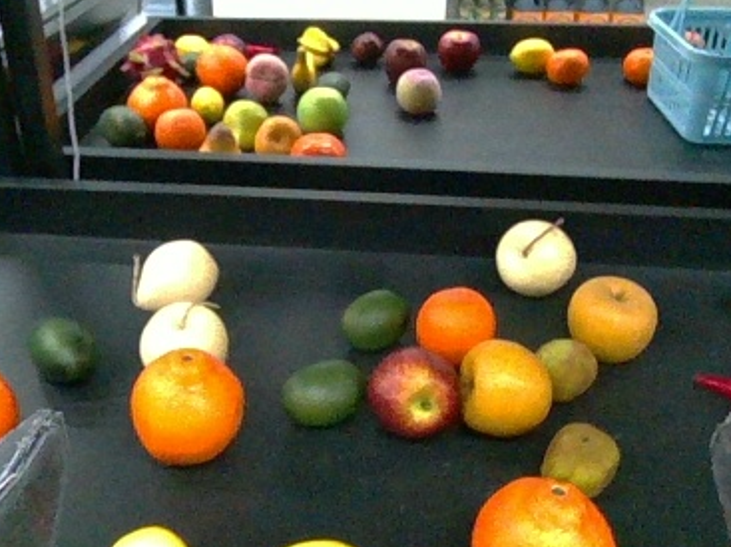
Estimate the camera's range to the apple at pixel (413, 392).
0.707 m
From the camera's point of view, which is nearer: pixel (238, 335) or pixel (168, 24)?
pixel (238, 335)
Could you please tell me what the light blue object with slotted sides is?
A plastic basket
I'm checking: pixel (473, 269) further than 0.4 m from the camera?
yes
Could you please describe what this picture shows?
Assorted fruits are spread out on a black surface in front, with more fruit and a plastic basket on another black surface behind.
Along the optical axis, what's the offset from pixel (560, 297) to pixel (419, 70)?
0.488 m
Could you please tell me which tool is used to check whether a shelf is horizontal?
A spirit level
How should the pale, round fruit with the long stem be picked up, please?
Gently around its sides, avoiding the stem
